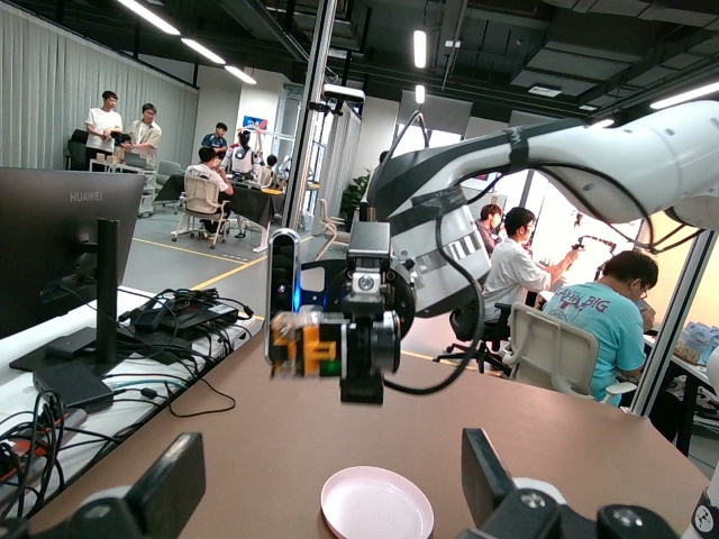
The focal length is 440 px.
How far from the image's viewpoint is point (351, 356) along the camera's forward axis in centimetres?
33.0

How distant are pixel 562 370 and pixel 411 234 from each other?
81.00 inches

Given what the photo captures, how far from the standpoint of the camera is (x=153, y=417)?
854mm

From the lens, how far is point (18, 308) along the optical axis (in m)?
0.817

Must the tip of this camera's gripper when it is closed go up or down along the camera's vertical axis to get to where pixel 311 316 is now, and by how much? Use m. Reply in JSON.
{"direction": "up", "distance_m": 0.029}

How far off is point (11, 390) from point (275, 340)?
81.7 centimetres

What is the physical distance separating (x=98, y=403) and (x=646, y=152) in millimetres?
974

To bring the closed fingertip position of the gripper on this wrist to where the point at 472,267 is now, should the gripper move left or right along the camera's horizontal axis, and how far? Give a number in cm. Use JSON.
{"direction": "right", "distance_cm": 12.5}

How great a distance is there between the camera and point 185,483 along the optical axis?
13.4 cm

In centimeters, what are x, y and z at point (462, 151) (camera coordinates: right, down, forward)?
(10.7, -13.4, 47.1)

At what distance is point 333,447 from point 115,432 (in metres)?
0.407

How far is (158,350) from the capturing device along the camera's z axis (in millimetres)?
1085

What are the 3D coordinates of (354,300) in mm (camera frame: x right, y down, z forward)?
(-7, 20, 334)

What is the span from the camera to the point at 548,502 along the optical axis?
10.1cm

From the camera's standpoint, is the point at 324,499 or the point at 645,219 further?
the point at 324,499

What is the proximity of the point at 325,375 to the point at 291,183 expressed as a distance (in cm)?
105.9

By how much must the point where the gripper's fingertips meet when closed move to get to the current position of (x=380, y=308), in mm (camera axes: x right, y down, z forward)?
(23, -36, 168)

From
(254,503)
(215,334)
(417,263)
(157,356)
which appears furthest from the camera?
(215,334)

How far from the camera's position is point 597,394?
2.185m

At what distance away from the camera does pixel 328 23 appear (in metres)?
1.221

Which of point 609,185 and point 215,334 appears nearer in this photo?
point 609,185

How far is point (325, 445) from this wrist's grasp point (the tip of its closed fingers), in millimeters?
778

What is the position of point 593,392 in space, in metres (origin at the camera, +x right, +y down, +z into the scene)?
(1.164, 0.596, 2.182)

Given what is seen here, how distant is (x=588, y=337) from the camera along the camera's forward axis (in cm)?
206.3

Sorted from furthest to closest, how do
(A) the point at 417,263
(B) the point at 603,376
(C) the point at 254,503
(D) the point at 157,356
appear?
(B) the point at 603,376, (D) the point at 157,356, (C) the point at 254,503, (A) the point at 417,263

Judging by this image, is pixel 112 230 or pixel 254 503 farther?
pixel 112 230

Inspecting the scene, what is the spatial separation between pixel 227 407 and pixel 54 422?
0.330m
